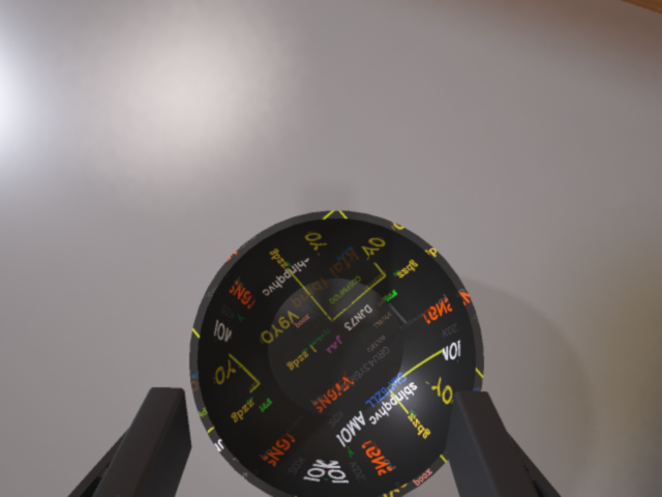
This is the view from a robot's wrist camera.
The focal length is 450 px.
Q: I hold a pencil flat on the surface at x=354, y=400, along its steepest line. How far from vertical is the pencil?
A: 90°
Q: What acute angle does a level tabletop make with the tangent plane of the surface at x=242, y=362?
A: 46°
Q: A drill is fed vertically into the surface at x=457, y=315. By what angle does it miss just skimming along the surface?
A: 21°
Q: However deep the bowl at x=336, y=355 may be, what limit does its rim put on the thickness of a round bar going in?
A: 0.167 meters
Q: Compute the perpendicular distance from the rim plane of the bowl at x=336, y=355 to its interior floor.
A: 0.051 meters
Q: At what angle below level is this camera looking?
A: 84°
